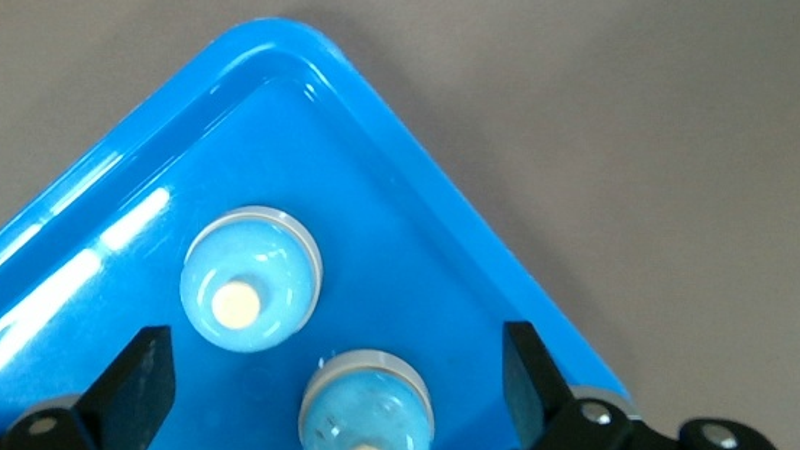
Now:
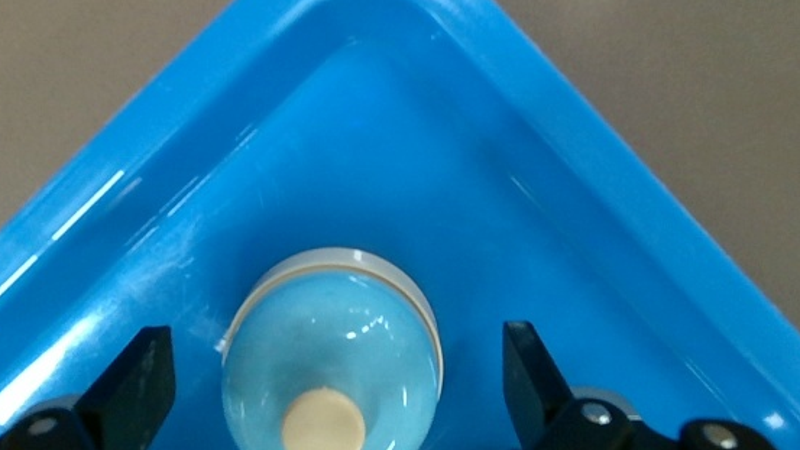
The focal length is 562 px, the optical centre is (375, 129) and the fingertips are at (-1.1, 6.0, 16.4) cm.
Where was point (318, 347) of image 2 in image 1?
[240, 261]
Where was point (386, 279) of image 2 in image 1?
[289, 227]
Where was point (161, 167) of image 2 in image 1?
[150, 150]
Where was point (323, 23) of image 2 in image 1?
[252, 70]
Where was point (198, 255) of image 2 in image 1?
[174, 205]
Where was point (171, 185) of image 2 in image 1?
[157, 161]
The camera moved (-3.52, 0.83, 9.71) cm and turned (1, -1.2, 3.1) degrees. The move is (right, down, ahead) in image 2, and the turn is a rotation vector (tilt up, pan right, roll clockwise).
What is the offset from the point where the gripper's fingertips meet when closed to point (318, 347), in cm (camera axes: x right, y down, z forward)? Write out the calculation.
In image 1: (240, 261)
Lens distortion: small
Without the rotation = (240, 261) rotated by (-1, 1.2, -3.1) degrees = (259, 278)
Disparity in y = 278 − 347 = -69 px
Pixels from centre = 278 − 129 = 149 px
Depth = (focal length × move down − pixels from centre × move ahead) / disparity = (562 × 0.83 − 149 × 9.71) / (-69) = (466.46 − 1446.79) / (-69) = -980.33 / (-69) = 14.2 cm
Right of the camera = (x − centre x) × depth / focal length = (318 − 375) × 14.2 / 562 = -1.4 cm
Down from the camera = (y − centre y) × depth / focal length = (347 − 129) × 14.2 / 562 = 5.5 cm
Offset = (right, down, depth) − fingertips = (-1.4, 5.5, 14.2) − (-1.1, 6.0, 16.4) = (-0.3, -0.5, -2.2) cm
Between the fingers? yes
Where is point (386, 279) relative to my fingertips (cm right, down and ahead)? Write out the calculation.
In image 1: (289, 227)
Lens distortion: small
Without the rotation = (289, 227) rotated by (-1, 1.2, -3.1) degrees = (306, 241)
Disparity in x = 306 − 386 = -80 px
Pixels from centre = 306 − 375 = -69 px
Depth = (focal length × move right − pixels from centre × move ahead) / disparity = (562 × (-3.52) − (-69) × 9.71) / (-80) = (-1978.24 − (-669.99)) / (-80) = -1308.25 / (-80) = 16.4 cm
Right of the camera = (x − centre x) × depth / focal length = (386 − 375) × 16.4 / 562 = 0.3 cm
Down from the camera = (y − centre y) × depth / focal length = (279 − 129) × 16.4 / 562 = 4.4 cm
Offset = (right, down, depth) − fingertips = (0.3, 4.4, 16.4) − (-1.1, 6.0, 16.4) = (1.4, -1.6, 0.0) cm
Between the fingers? maybe
